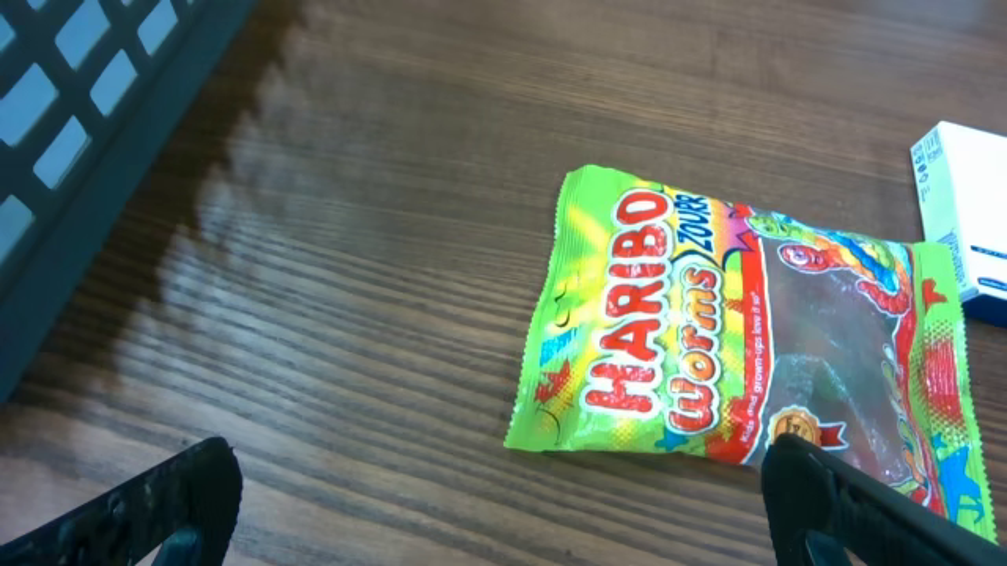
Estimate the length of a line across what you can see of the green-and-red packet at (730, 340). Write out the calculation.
Physical size ≈ 17.7 cm
Opposite edges: (538, 304), (968, 386)
Size in the image = sqrt((968 - 538)^2 + (386 - 304)^2) = 438 px
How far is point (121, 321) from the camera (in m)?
0.205
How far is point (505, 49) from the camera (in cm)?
30.2
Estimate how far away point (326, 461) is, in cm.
18.8
